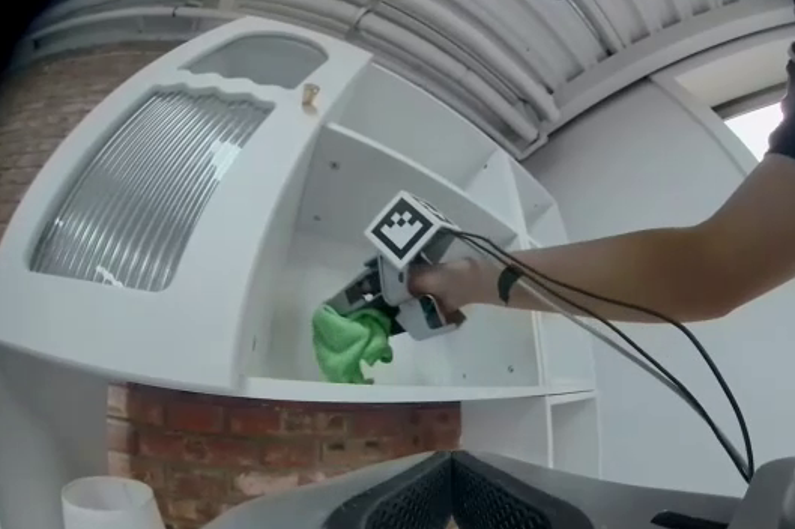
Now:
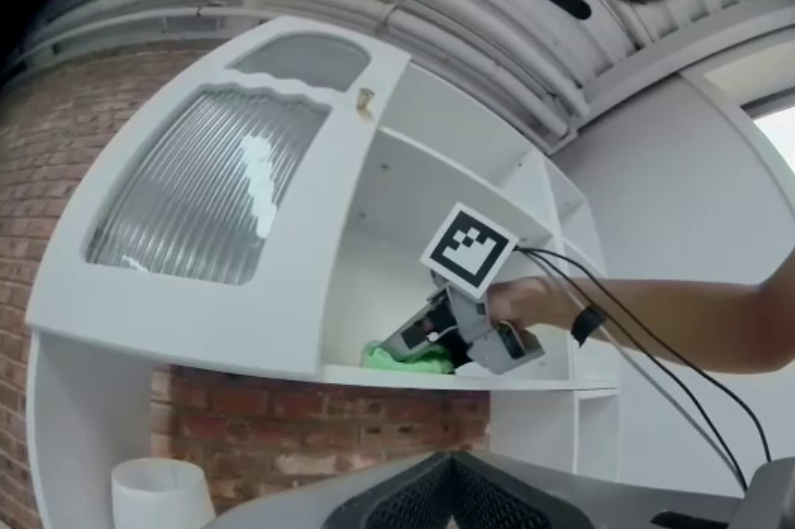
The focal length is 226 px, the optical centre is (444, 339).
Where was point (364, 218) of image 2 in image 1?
[320, 222]
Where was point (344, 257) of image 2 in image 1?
[300, 263]
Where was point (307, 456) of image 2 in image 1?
[267, 474]
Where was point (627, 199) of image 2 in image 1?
[597, 201]
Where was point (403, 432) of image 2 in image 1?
[370, 446]
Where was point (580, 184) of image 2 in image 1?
[550, 187]
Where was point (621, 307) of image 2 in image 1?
moved
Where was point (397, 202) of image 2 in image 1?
[353, 203]
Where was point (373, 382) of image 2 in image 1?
[303, 394]
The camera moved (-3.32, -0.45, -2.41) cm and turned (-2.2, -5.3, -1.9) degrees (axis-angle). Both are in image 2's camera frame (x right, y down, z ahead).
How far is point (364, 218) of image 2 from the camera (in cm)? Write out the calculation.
Same point in image 1: (320, 222)
Lens distortion: too large to triangulate
Depth ≈ 40.9 cm
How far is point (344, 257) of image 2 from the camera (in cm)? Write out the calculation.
Same point in image 1: (300, 263)
Lens distortion: too large to triangulate
Depth ≈ 42.3 cm
